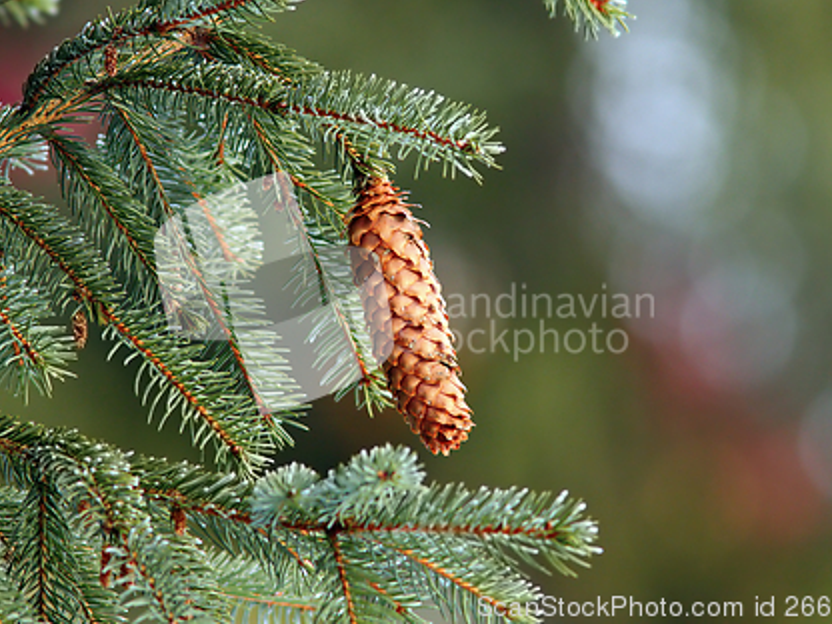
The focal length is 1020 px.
how about the surface at [349, 169], is it farther than 40 in from the camera
(1) Yes
(2) No
=> 2
Find the distance between the brown pine cone at [411, 319] and the camera.
(1) 16.7 in
(2) 10.5 in
(3) 26.7 in
=> 1
The surface at [235, 433] — depth?
(1) 81.1 in
(2) 37.0 in
(3) 16.9 in
(4) 177.7 in
=> 3
camera to the surface at [275, 407] distance pls
(1) 17.2 in
(2) 12.0 in
(3) 8.3 in
(4) 24.6 in
=> 1
distance camera the surface at [369, 271]
(1) 28.9 in
(2) 49.5 in
(3) 9.8 in
(4) 16.9 in
=> 4
